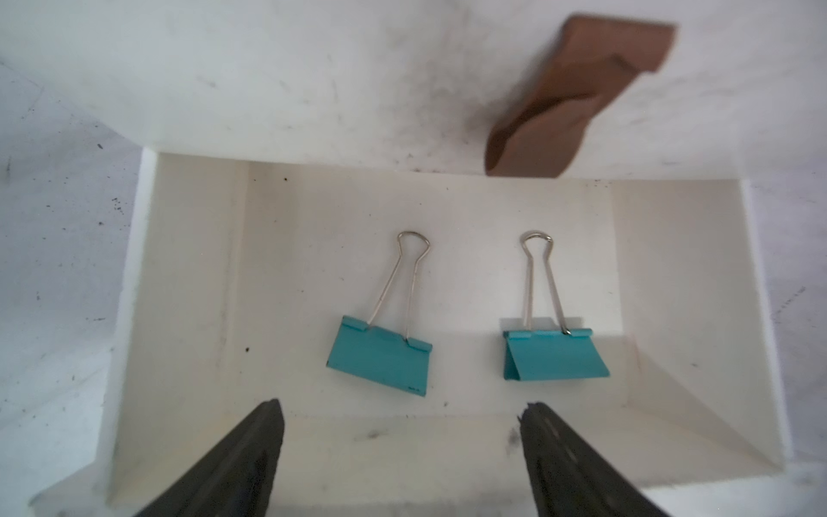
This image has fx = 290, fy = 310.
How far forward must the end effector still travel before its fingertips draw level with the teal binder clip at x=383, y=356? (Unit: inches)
2.2
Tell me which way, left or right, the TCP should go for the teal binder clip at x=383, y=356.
left
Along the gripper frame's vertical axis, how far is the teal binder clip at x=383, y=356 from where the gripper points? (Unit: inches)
1.1 down
